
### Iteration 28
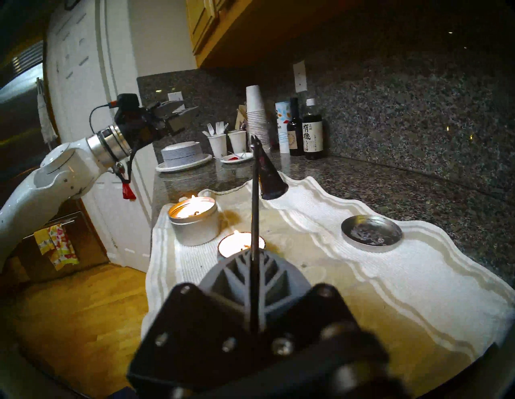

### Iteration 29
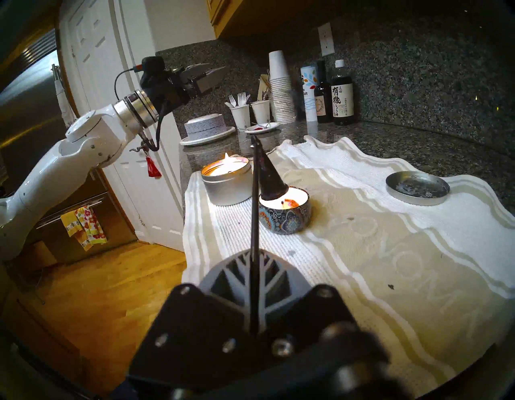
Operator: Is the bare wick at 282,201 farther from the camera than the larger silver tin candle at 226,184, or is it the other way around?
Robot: The larger silver tin candle
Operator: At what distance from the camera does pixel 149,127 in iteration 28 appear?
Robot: 14.7 inches
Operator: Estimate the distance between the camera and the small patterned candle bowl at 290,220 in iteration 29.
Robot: 7.9 inches
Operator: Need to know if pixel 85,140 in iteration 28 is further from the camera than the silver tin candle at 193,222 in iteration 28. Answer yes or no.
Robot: Yes
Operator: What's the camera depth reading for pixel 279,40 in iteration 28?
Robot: 27.7 inches
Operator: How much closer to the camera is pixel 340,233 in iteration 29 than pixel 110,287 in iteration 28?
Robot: 48.0 inches
